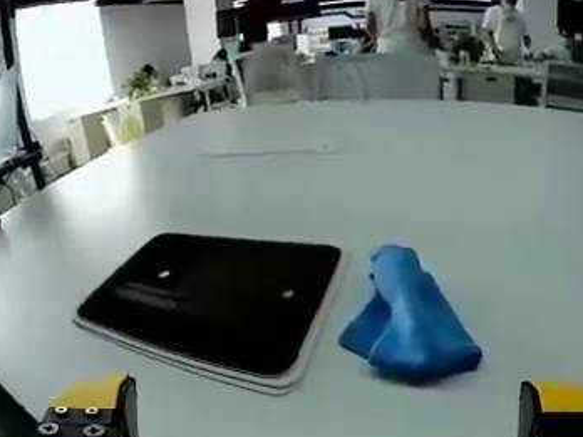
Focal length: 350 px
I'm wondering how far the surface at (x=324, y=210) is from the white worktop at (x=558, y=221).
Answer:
Around 28.0 cm.
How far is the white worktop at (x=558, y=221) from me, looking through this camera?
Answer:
Around 31.5 cm.
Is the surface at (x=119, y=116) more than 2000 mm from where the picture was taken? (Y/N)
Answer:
Y.
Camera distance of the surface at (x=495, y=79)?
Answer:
Around 245.5 cm.
